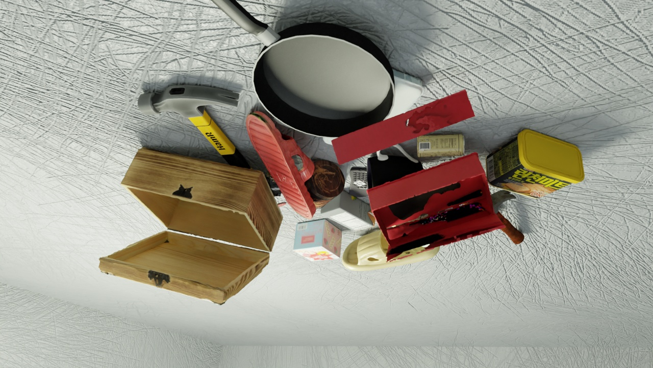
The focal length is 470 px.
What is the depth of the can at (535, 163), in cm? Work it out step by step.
Opposite edges: (493, 151), (582, 180)
Physical span parallel to the image plane ≈ 16.7 cm
Apparent span = √((582 − 493)² + (180 − 151)²) = 94 px
Depth = focal length × physical span ÷ apparent span = 470 × 16.7 ÷ 94 = 83.5 cm
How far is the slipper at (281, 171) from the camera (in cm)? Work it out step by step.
Opposite edges: (252, 112), (314, 214)
Physical span parallel to the image plane ≈ 22.3 cm
Apparent span = √((314 − 252)² + (214 − 112)²) = 119 px
Depth = focal length × physical span ÷ apparent span = 470 × 22.3 ÷ 119 = 88.1 cm
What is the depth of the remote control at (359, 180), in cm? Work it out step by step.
Opposite edges: (358, 166), (358, 197)
Physical span parallel to the image plane ≈ 6.6 cm
Apparent span = 197 − 166 = 31 px
Depth = focal length × physical span ÷ apparent span = 470 × 6.6 ÷ 31 = 100.1 cm
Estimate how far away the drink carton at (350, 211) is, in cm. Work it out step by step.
Opposite edges: (325, 204), (374, 226)
Physical span parallel to the image plane ≈ 12.5 cm
Apparent span = √((374 − 325)² + (226 − 204)²) = 54 px
Depth = focal length × physical span ÷ apparent span = 470 × 12.5 ÷ 54 = 108.8 cm
